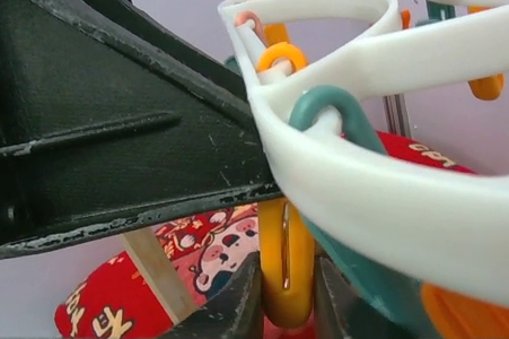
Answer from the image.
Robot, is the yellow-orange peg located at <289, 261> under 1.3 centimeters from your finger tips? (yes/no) No.
